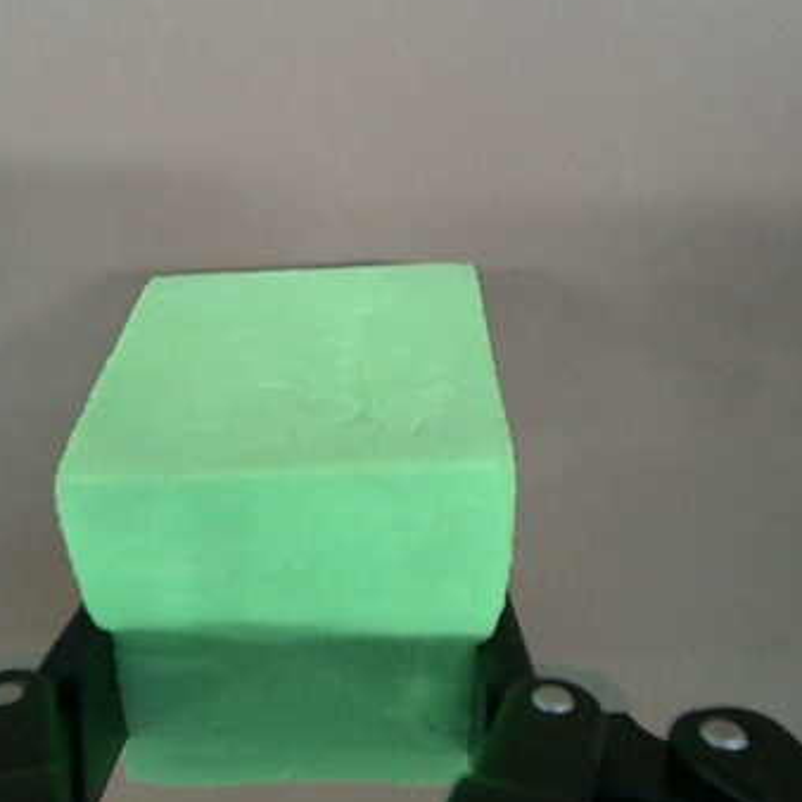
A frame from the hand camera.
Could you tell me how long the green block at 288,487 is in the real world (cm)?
~8.0 centimetres.
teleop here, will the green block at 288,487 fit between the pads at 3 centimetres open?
No.
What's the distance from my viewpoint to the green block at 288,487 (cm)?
~11.2 centimetres.
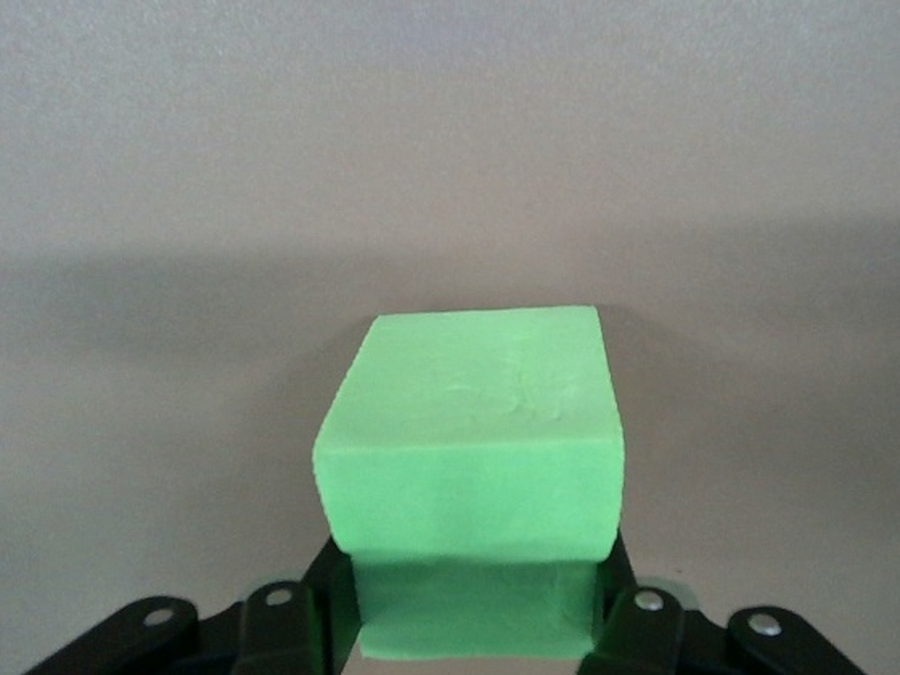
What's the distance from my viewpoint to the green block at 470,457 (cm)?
~11.2 centimetres.
